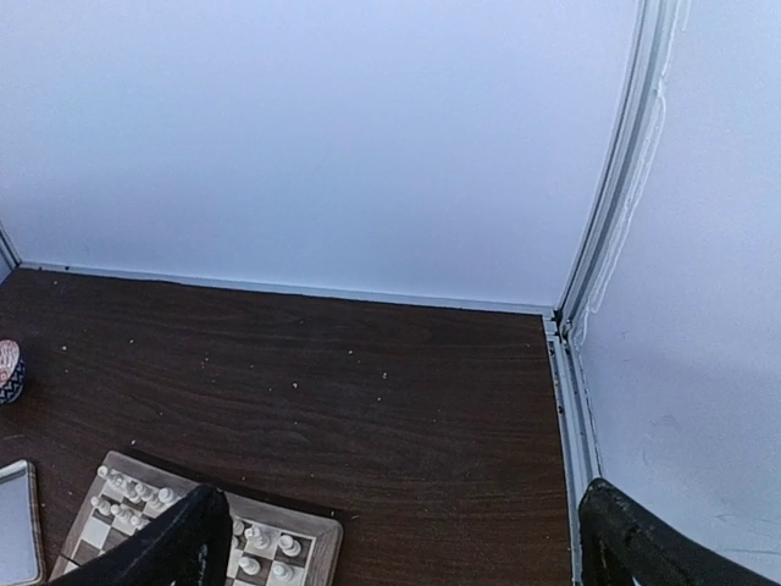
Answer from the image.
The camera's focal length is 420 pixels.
approach-axis distance from the gripper tips to the board @ (95, 531): 11 cm
end effector lateral offset to the board @ (95, 531): 32 cm to the left
Wrist camera up/down from the tool axis toward the board @ (95, 531): Down
